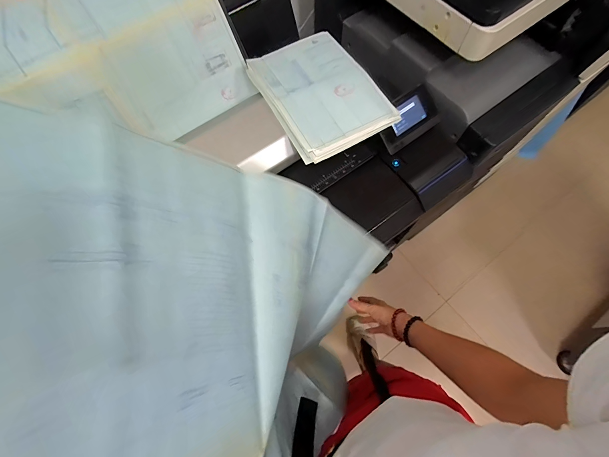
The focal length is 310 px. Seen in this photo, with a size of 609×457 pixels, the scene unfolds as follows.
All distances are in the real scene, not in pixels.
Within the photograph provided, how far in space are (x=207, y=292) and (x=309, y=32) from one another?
1.314 m

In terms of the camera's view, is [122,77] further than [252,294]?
Yes

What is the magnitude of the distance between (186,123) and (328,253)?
0.479 metres

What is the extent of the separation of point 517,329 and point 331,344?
2.764 ft

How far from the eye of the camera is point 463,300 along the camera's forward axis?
1.422m

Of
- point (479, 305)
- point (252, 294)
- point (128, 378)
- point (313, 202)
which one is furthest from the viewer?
point (479, 305)

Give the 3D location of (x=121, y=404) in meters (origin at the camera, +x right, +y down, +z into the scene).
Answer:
(-0.107, 0.103, 0.180)

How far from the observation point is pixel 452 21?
2.330 feet

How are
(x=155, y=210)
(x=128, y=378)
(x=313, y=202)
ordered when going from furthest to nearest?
(x=313, y=202), (x=155, y=210), (x=128, y=378)

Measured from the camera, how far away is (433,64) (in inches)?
33.36

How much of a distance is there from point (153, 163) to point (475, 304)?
4.961 ft

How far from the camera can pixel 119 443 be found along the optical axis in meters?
0.175

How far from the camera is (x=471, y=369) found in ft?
1.481

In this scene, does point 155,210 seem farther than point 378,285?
No

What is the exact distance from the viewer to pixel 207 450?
0.784ft

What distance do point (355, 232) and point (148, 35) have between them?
0.605 m

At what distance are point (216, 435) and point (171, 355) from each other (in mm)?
83

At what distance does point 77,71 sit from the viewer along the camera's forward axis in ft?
2.024

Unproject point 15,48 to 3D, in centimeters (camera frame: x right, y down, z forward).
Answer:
(-54.9, -34.1, 58.4)

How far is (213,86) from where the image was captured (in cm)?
74.0

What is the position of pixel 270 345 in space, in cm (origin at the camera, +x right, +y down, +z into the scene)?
(-3.7, 12.6, 33.3)

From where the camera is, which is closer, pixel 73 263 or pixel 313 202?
pixel 73 263

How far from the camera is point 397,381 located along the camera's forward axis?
0.589 metres
